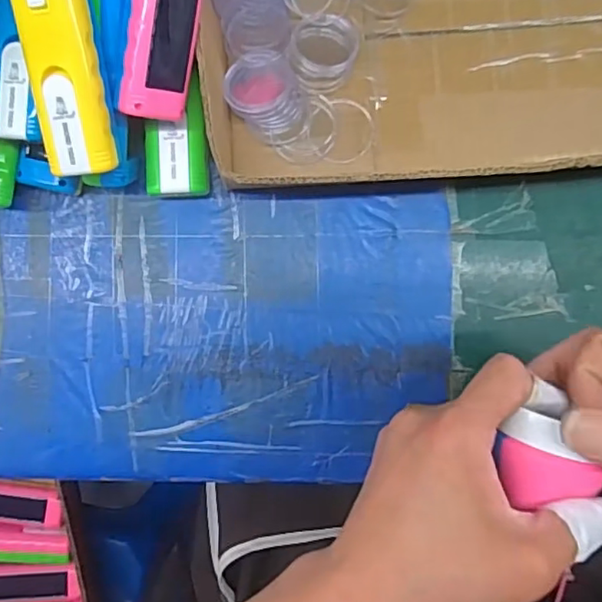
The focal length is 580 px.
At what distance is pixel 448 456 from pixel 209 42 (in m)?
0.272

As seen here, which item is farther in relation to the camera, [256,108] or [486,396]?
[256,108]

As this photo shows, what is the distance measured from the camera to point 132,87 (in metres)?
0.323

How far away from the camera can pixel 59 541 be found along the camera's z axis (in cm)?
65.7

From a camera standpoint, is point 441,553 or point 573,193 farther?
point 573,193

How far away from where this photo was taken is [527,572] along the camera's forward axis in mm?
249

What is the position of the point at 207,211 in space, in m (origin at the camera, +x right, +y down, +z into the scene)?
(-0.066, -0.064, 0.404)

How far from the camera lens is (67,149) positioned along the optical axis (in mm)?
325

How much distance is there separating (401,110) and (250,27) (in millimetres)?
119

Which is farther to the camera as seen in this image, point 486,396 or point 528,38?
point 528,38

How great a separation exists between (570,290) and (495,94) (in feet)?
0.472

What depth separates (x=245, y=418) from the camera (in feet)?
1.338

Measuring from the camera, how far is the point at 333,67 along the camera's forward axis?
0.393 m

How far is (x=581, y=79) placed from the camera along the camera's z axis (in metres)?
0.408

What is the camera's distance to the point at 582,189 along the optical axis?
0.409 metres

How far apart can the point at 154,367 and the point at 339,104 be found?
0.731 ft

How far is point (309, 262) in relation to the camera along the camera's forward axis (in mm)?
408

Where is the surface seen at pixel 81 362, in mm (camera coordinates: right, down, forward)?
(-154, 43, 404)

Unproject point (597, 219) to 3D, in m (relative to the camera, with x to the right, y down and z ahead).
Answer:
(0.199, -0.057, 0.413)

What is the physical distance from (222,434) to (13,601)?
442mm
